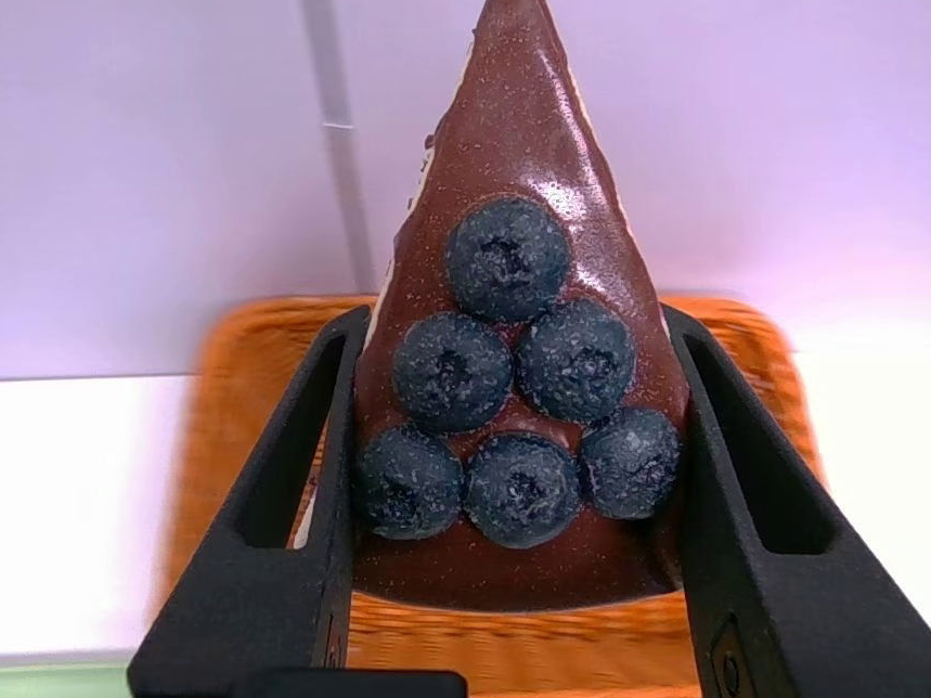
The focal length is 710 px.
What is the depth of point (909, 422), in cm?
43.8
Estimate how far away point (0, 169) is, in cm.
28.7
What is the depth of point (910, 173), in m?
0.309
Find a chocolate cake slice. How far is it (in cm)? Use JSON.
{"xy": [521, 388], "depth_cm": 10.2}
